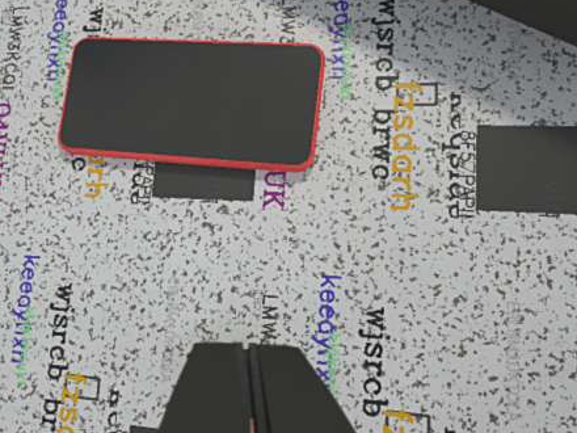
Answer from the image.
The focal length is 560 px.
> Give me the range from the camera to the phone near (x=194, y=101).
31.0cm.
> Distance between the spot at pixel (x=526, y=117) and the phone near (x=194, y=101) please
17.1cm.
> How far away does the spot at pixel (x=429, y=257) sit from the point where this was shot?
29.9cm.
> What distance is the spot at pixel (x=363, y=374) from the camera at?
28.8cm.
> How far off is the spot at pixel (x=41, y=159) from whoever took this picture?
31.5cm.
> Estimate depth: the spot at pixel (x=526, y=117).
31.1cm.
> I'd like to know the distance between the spot at pixel (x=363, y=374) and the spot at pixel (x=366, y=298).
3.8cm.
